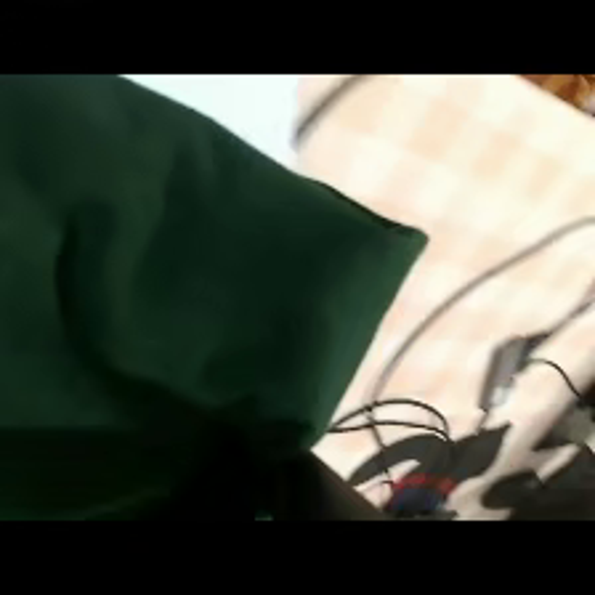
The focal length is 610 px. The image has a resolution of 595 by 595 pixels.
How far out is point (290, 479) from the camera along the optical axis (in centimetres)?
15.8

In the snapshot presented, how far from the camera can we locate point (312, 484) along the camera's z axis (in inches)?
5.89
